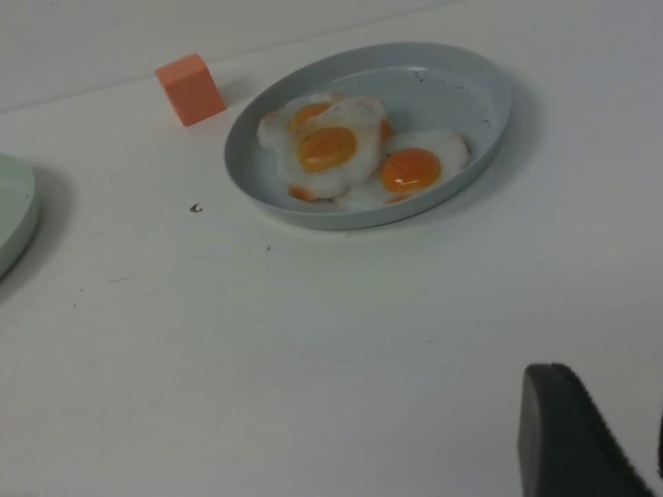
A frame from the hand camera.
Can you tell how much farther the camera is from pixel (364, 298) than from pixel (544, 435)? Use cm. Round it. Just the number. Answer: 23
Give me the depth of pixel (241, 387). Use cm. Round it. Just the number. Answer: 30
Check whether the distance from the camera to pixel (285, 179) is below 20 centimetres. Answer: Nope.
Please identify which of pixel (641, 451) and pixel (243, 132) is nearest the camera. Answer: pixel (641, 451)
